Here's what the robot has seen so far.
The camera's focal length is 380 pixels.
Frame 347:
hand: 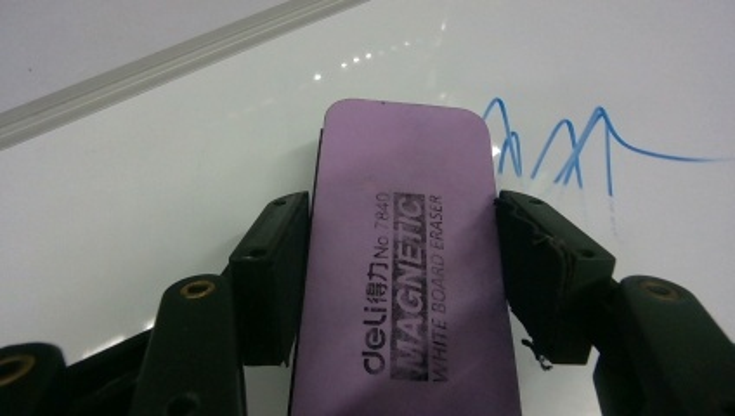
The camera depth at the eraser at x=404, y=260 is 0.08 m.
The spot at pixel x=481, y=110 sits 0.15 m from the camera.
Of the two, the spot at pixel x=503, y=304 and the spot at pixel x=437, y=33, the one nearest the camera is the spot at pixel x=503, y=304.
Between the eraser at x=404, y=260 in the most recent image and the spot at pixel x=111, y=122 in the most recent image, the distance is 0.13 m.
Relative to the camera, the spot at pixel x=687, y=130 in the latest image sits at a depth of 0.15 m.
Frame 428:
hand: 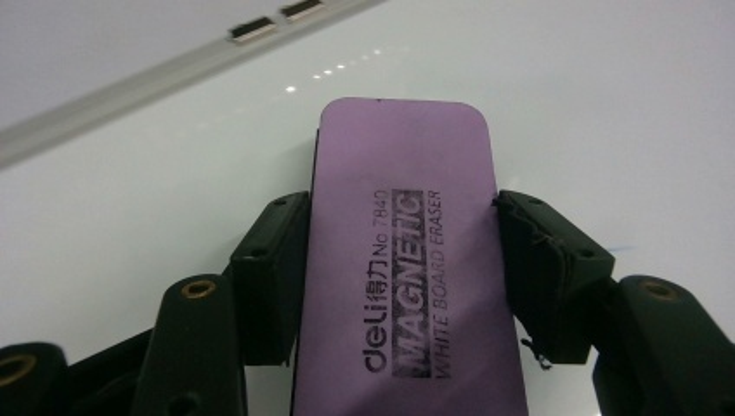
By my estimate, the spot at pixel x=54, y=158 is 0.14 m from the camera.
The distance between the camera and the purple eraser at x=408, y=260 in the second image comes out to 0.08 m.
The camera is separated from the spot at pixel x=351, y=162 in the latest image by 0.09 m.
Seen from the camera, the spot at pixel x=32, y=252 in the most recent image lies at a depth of 0.12 m.
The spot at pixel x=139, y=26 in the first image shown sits 0.18 m from the camera.
